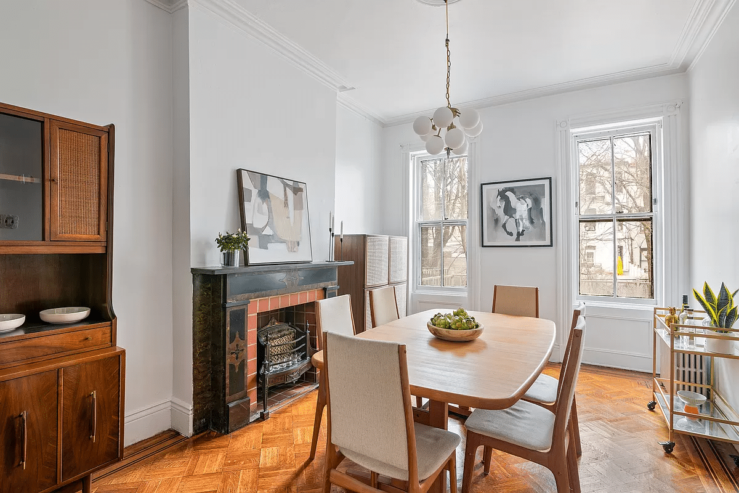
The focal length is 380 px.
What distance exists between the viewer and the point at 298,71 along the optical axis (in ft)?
11.6

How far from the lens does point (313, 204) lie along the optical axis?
12.3 feet

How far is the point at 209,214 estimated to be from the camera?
2709mm

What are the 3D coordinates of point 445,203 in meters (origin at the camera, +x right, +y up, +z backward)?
(1.01, 0.57, -5.08)

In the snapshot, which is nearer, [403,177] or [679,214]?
[679,214]

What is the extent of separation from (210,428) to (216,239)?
1.31 meters

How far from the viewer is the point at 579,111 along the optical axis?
4.14 metres

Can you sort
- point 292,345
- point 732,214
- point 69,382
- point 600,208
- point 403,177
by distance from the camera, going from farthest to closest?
point 403,177 → point 600,208 → point 292,345 → point 732,214 → point 69,382

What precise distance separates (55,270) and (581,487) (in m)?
3.00

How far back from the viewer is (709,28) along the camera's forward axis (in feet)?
9.61

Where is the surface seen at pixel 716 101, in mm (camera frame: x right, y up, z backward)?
(2616, 1089, -2883)

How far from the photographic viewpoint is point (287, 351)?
330 cm

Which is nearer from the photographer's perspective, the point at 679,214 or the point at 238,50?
the point at 238,50

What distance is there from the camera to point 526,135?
4391 mm

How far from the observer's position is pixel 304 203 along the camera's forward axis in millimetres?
3557

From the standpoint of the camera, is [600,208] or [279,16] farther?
[600,208]

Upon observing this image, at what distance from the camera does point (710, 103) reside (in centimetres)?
302

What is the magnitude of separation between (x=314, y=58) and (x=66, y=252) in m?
2.60

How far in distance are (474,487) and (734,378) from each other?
6.50 feet

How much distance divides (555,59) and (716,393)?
3027 millimetres

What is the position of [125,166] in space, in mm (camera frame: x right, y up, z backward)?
(-1544, 509, -2424)

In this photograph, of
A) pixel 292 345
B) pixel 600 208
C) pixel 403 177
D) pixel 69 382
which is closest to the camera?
pixel 69 382

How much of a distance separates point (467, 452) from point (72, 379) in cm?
191
